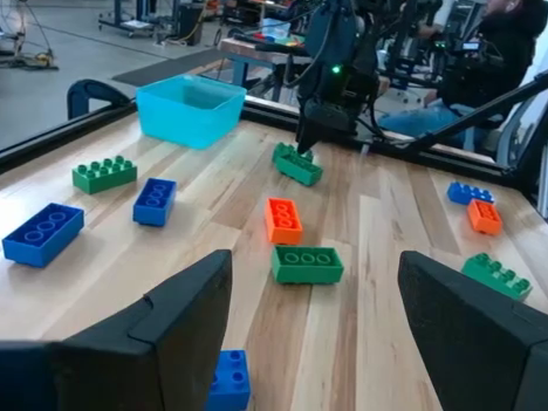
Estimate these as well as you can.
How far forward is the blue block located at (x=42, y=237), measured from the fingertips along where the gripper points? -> about 19.2 cm
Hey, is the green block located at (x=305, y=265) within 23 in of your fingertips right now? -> yep
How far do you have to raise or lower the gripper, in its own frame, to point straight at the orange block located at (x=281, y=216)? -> down 10.2 cm
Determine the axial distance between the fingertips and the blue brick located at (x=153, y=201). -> about 27.7 cm
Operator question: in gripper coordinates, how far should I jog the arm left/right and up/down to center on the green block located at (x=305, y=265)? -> right 0.5 cm / down 12.3 cm
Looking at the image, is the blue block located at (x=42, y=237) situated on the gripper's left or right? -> left
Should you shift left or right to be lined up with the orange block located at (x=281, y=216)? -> left
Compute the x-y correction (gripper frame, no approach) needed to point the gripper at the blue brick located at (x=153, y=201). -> left 15.2 cm / down 7.9 cm
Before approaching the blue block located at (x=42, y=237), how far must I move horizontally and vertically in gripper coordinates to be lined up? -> left 21.9 cm / down 8.0 cm
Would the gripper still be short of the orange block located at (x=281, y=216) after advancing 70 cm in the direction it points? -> nope
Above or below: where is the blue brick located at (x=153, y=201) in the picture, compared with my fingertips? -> above
